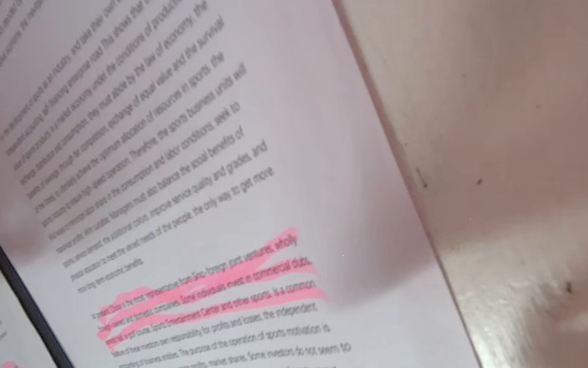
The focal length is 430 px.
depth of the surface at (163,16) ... 139 mm
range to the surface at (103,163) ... 179 mm
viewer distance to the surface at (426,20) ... 91 mm
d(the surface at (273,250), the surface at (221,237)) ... 22 mm
